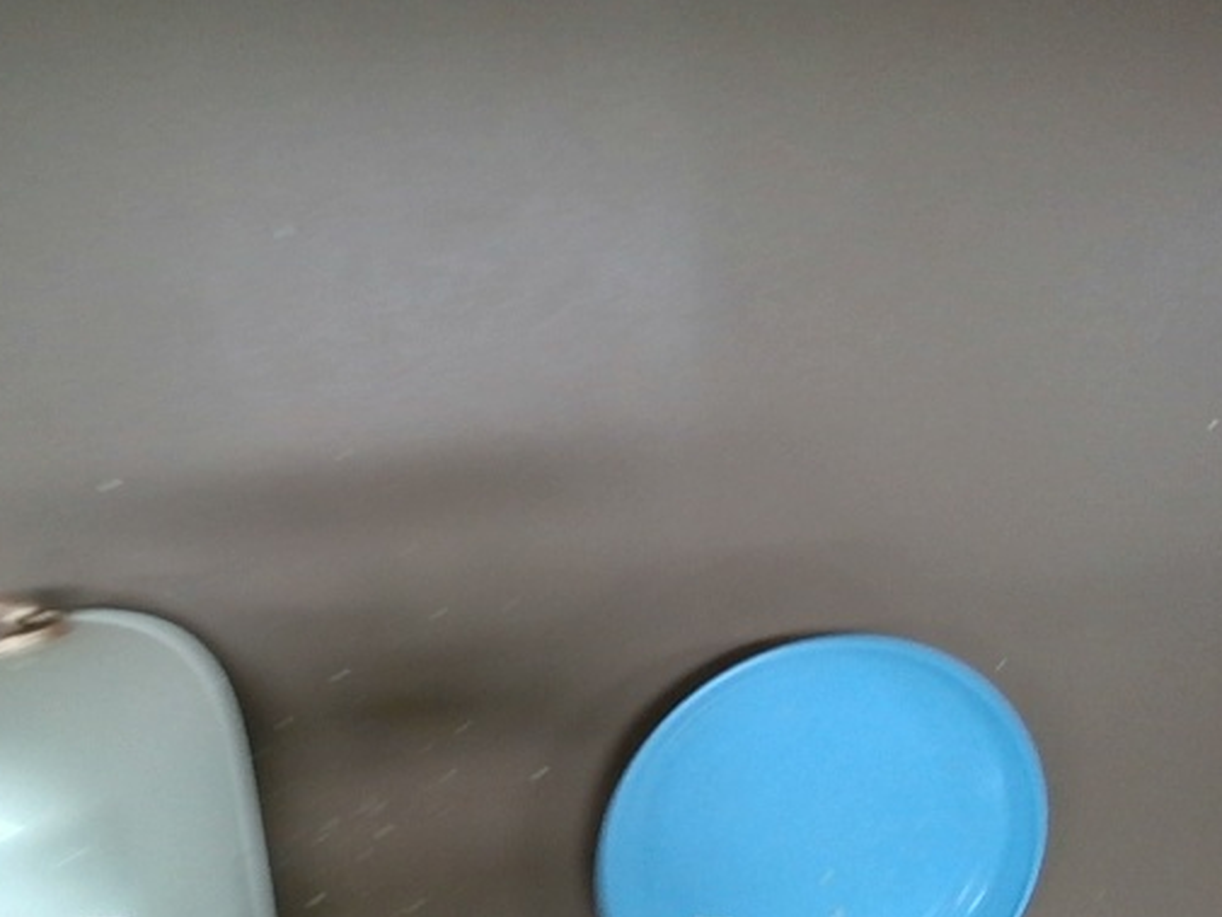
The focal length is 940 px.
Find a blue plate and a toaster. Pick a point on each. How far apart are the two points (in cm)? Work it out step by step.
Blue plate: at (831, 819), depth ≈ 42.5 cm
Toaster: at (8, 819), depth ≈ 23.7 cm
Offset in the image plane ≈ 28.4 cm
Depth offset = 42.5 − 23.7 = 18.8 cm
Total distance = √(offset in the image plane² + depth offset²) = √(28.4² + 18.8²) = 34.1 cm
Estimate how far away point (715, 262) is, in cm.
37.1
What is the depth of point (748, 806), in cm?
42.0
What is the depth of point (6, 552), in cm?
37.8
